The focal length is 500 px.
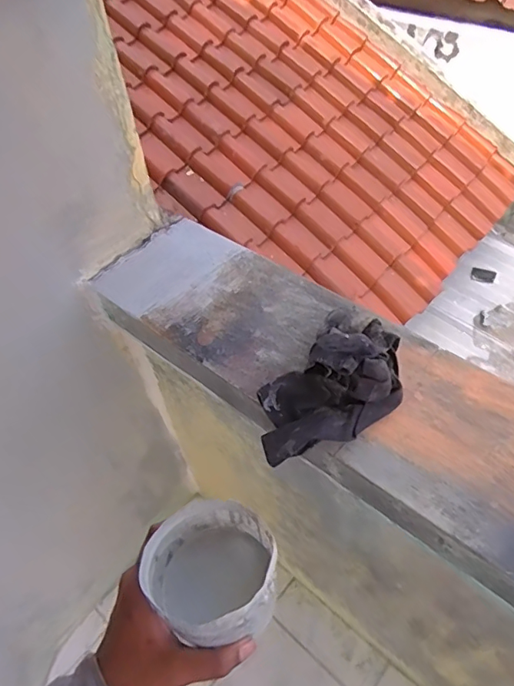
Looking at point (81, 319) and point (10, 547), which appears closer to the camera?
point (81, 319)

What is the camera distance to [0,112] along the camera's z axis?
0.447 meters

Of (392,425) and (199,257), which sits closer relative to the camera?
(392,425)

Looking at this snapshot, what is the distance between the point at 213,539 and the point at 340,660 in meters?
1.071

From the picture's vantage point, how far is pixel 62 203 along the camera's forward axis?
0.686 m

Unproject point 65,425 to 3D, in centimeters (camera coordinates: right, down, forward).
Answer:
(-41.9, 18.0, 109.1)

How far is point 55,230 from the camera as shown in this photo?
72.1 centimetres

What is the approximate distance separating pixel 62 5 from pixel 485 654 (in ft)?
3.672

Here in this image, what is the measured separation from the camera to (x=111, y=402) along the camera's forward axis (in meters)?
1.097

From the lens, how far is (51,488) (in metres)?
1.148

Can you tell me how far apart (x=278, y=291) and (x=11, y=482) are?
2.507ft

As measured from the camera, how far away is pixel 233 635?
0.352 m

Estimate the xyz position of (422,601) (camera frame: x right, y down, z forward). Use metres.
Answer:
(0.288, 0.449, 0.865)

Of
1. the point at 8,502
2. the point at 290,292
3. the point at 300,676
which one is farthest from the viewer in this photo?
the point at 300,676

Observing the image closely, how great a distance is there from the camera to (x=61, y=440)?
1.106 m

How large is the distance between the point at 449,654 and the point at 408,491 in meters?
0.555

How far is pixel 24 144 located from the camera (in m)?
0.531

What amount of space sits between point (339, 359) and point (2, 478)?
0.854m

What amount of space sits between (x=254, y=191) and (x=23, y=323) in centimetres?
184.1

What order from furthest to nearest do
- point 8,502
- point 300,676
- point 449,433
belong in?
point 300,676, point 8,502, point 449,433

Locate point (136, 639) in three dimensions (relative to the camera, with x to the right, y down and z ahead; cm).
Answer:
(-8.7, 21.5, 36.0)

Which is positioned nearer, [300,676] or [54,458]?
[54,458]

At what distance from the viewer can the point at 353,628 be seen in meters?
1.287
